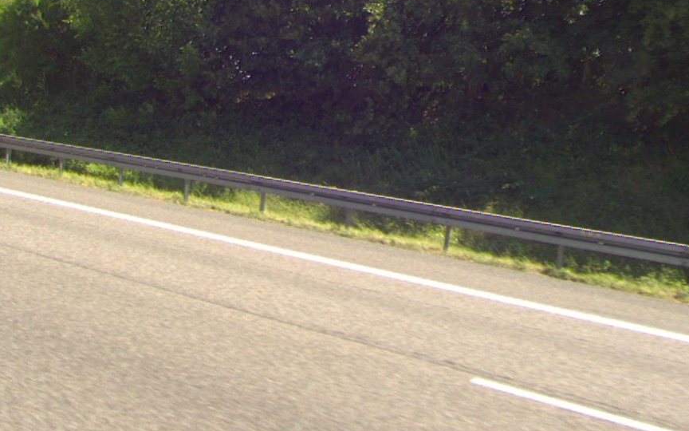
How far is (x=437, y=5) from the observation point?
19802mm

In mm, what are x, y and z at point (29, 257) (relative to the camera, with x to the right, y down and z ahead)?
(-3271, 421, 8103)

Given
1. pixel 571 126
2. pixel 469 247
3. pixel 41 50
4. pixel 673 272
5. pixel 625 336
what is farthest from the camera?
pixel 41 50

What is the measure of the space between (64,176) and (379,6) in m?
8.81

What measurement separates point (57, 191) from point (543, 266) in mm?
9320

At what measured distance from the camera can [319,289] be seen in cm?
864

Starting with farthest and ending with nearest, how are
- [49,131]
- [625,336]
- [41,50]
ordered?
[41,50]
[49,131]
[625,336]

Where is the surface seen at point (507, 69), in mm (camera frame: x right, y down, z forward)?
(3710, -3190, 17886)

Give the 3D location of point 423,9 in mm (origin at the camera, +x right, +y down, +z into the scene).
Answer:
(1987, -5023, 19706)

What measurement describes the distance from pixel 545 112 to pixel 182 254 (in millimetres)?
13339

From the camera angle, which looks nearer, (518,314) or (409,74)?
(518,314)

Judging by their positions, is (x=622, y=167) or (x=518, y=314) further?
(x=622, y=167)

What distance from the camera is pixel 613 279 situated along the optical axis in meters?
12.6

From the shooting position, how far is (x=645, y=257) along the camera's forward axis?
12.3 m

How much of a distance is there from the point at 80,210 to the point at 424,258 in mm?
5611

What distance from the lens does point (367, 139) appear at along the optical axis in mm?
20450

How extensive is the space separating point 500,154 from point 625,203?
351cm

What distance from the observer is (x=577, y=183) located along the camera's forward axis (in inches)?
701

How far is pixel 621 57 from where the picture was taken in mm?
20797

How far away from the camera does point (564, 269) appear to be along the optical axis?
1324 cm

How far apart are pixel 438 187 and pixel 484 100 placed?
4.89 metres

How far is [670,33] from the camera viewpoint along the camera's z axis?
16345 millimetres
